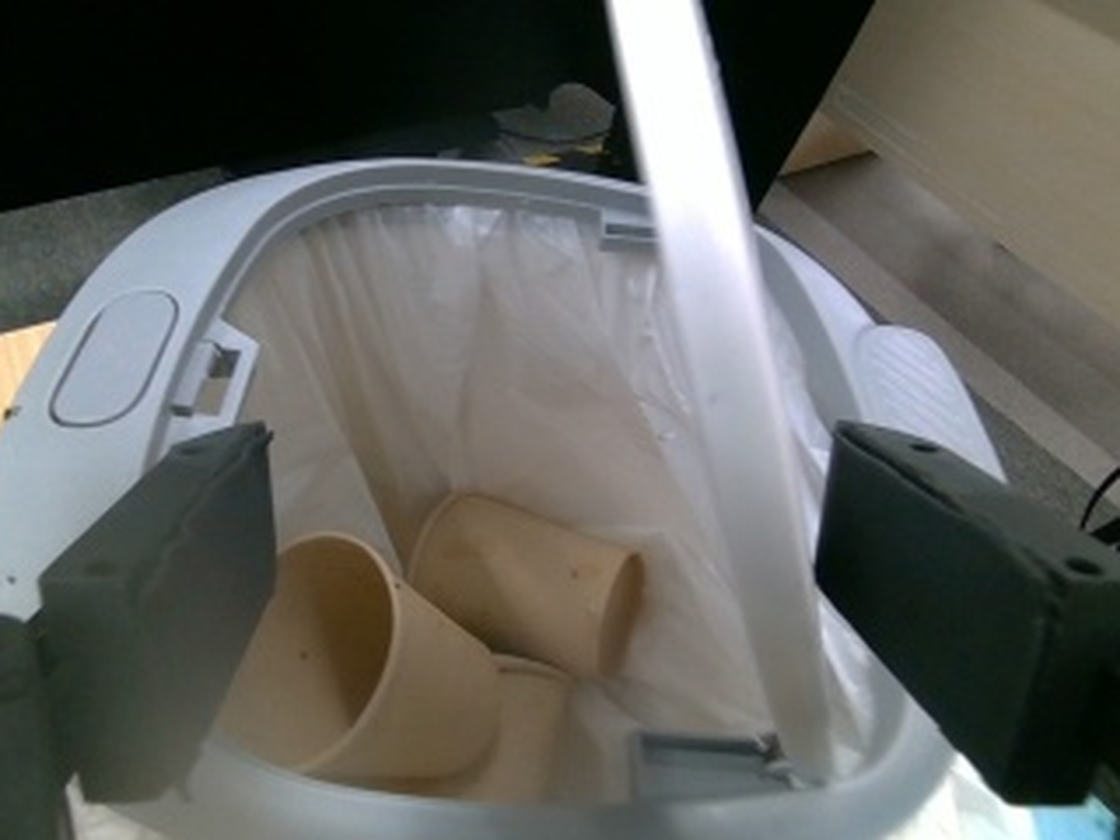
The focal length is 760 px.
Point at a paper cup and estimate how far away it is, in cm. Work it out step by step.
Position in the image: (537, 586)
Edge pixels: (415, 546), (632, 625)
Size in pixels = √((632 − 415)² + (625 − 546)²) = 231 px
Actual size ≈ 9.3 cm
Depth = focal length × actual size / size in pixels = 760 × 9.3 / 231 = 30.6 cm
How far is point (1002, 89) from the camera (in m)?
1.318
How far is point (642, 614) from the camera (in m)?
0.304
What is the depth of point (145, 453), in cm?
15.3
